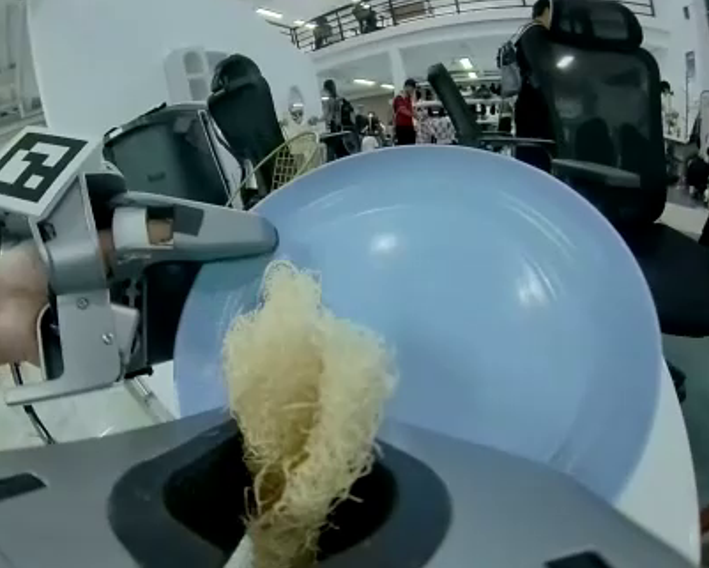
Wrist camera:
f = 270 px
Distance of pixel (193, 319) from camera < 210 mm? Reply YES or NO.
YES.

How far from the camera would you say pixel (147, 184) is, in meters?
1.108 m.

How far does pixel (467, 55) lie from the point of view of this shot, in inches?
156.7 in.

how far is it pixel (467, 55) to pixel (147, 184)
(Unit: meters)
5.688 m.

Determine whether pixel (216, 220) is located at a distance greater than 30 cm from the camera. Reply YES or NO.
NO.

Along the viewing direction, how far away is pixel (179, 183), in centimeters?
113.1 cm.

